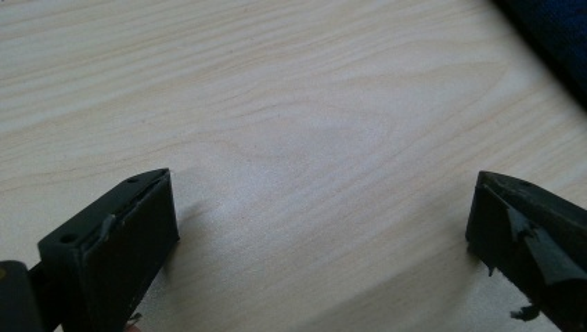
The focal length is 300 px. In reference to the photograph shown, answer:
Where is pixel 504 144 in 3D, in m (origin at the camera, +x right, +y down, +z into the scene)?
(0.079, -0.008, 0.112)

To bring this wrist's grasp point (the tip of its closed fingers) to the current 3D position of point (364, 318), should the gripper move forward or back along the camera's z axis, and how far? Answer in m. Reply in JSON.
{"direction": "back", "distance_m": 0.026}

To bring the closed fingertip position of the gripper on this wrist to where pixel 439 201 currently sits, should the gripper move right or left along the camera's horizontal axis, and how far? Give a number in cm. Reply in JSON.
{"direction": "right", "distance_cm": 4.1}

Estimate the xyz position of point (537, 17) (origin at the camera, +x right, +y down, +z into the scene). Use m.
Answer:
(0.107, -0.065, 0.130)

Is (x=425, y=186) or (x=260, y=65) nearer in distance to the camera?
(x=425, y=186)

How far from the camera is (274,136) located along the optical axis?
11.5 centimetres

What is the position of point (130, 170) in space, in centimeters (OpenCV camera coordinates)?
(-6.0, 0.2, 11.0)

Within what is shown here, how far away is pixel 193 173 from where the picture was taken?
0.357 ft

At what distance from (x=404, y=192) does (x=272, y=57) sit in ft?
0.26

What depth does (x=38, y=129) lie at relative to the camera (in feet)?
0.39

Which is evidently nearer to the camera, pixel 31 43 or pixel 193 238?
pixel 193 238

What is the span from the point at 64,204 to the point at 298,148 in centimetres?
8.5

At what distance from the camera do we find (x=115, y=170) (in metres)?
0.11

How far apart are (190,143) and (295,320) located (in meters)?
0.07

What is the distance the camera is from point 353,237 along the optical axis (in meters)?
0.10

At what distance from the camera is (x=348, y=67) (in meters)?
0.13

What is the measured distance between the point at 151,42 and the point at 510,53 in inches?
6.37

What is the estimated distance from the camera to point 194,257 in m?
0.10

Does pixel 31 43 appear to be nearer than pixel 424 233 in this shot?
No

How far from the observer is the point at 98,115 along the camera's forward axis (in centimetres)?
12.0

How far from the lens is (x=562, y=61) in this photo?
124 mm

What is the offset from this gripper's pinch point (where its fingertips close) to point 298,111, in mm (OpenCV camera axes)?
(-8, -29, 6)

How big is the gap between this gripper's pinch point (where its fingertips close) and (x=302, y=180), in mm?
10

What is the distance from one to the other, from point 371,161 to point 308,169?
24mm

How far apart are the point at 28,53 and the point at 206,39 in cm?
8.1
